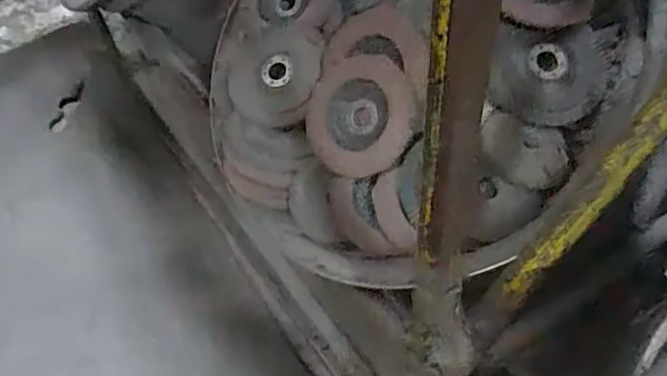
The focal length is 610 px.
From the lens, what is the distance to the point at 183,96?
3.322ft

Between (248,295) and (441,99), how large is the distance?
0.587 metres

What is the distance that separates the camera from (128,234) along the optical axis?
81.7 centimetres

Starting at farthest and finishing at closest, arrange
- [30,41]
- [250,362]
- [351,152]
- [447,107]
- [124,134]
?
[30,41] → [124,134] → [250,362] → [351,152] → [447,107]

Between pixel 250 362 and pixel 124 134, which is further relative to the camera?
pixel 124 134

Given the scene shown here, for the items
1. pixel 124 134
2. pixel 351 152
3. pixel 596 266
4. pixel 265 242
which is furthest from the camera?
pixel 124 134

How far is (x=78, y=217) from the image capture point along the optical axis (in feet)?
2.702

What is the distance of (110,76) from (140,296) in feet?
1.290

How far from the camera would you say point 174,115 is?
1.043 metres

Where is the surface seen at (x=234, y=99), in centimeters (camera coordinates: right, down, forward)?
(-9.0, -8.0, 55.9)

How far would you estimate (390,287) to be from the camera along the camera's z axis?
44.1 centimetres

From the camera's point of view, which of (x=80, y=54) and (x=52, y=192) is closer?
(x=52, y=192)

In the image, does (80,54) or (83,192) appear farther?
(80,54)

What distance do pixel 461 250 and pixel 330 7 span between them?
0.251m

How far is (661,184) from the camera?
544 millimetres

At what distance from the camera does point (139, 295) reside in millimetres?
761

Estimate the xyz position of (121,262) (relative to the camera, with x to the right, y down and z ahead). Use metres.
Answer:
(-0.274, 0.097, 0.793)

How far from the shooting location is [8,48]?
1.070 m

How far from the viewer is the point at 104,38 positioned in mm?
973

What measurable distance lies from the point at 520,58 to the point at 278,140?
0.207 metres

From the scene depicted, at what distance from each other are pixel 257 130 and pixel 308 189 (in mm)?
71

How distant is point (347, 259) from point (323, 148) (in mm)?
93

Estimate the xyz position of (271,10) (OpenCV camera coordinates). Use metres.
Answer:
(-0.059, -0.168, 0.581)
